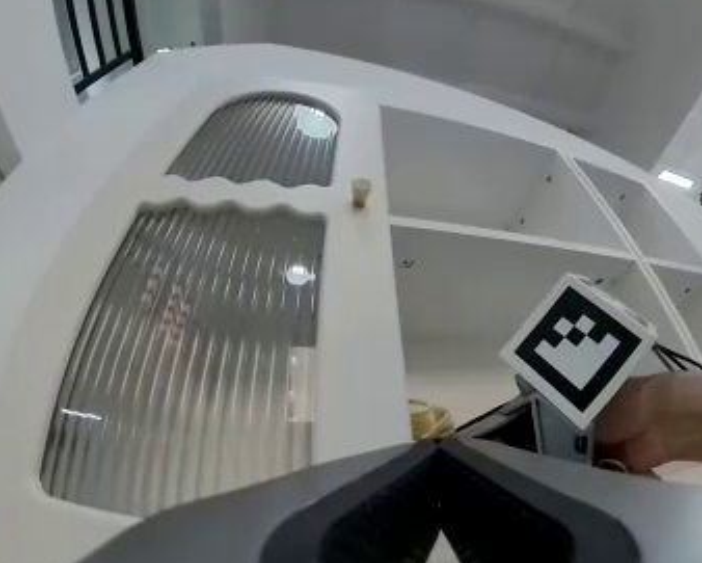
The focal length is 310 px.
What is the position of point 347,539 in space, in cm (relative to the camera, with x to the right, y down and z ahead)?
(-0.4, 5.7, 6.0)

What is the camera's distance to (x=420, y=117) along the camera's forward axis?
1.690 ft

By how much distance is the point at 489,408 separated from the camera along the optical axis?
0.447m

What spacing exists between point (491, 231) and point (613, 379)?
0.785 feet

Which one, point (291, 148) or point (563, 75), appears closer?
point (291, 148)

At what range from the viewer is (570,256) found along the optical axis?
343 mm

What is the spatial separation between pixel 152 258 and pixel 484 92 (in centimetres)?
404.7

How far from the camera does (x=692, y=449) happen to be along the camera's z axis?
0.100 m

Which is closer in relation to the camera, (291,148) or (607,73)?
(291,148)

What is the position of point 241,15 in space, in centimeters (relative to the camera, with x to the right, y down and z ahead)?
(-130.0, -274.6, 276.1)

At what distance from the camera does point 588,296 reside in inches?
5.45

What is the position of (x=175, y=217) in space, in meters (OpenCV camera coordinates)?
(-0.164, -0.058, 0.284)

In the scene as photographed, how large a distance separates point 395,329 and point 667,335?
0.392m

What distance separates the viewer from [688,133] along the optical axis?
2.315 m

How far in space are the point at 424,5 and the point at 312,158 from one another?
3.566 m

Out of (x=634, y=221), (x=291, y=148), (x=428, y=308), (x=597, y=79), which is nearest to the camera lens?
(x=291, y=148)

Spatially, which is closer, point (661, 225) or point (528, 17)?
point (661, 225)

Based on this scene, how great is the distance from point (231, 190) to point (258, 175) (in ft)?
0.140

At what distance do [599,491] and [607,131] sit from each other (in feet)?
16.284

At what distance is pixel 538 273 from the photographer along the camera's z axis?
0.371m

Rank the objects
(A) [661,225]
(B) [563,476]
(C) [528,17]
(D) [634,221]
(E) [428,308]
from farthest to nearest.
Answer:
(C) [528,17] > (D) [634,221] > (A) [661,225] > (E) [428,308] > (B) [563,476]

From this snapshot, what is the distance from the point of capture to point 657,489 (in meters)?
0.042

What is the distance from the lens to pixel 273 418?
0.620ft
